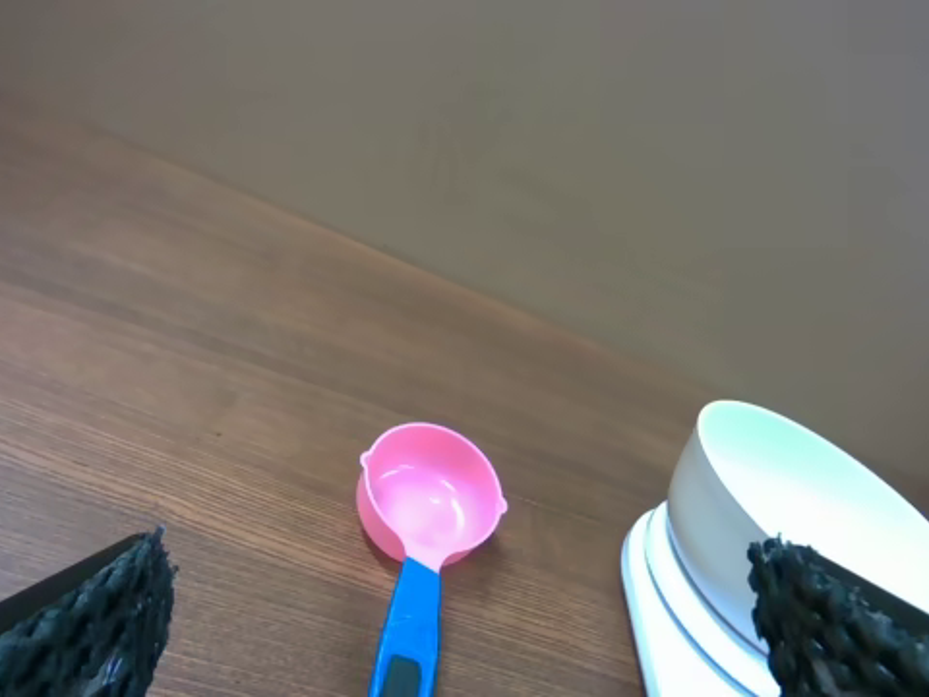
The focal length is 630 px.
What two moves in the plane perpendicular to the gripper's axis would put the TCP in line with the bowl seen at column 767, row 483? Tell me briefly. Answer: Shift 188 mm to the right and 183 mm down.
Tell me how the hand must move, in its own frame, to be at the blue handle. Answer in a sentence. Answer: For the jaws to reach the blue handle, they need to travel 28 mm to the left, 151 mm down and 98 mm forward.
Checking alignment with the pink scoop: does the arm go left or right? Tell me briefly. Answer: The pink scoop is positioned to the gripper's left.
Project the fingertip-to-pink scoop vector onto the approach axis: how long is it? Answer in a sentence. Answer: Depth-wise, along the approach, the pink scoop lies in front of the fingers by 199 mm.
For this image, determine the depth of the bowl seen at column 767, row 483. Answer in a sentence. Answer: The depth of the bowl seen at column 767, row 483 is 405 mm.
